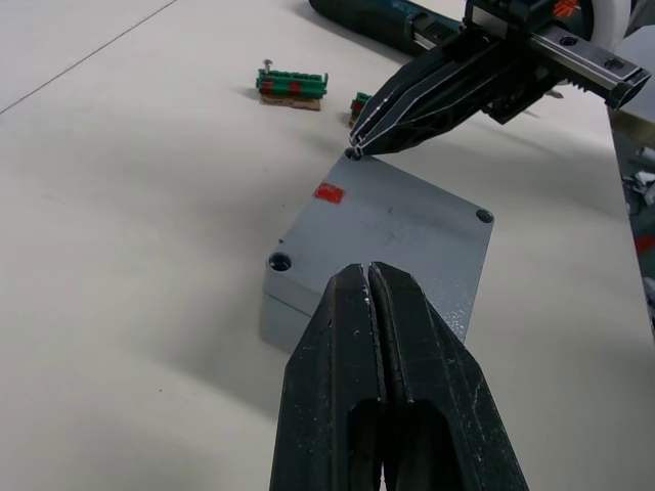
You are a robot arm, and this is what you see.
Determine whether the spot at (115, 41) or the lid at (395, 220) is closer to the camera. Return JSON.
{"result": "lid at (395, 220)"}
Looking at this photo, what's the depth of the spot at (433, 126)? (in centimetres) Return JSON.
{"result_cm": 16.2}
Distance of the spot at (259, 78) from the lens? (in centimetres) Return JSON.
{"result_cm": 25.8}
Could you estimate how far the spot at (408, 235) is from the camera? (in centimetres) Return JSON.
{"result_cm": 14.9}
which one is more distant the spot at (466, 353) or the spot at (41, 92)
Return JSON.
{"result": "spot at (41, 92)"}
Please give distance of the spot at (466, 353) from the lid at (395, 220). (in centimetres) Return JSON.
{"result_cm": 9.0}
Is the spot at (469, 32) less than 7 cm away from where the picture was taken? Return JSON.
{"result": false}
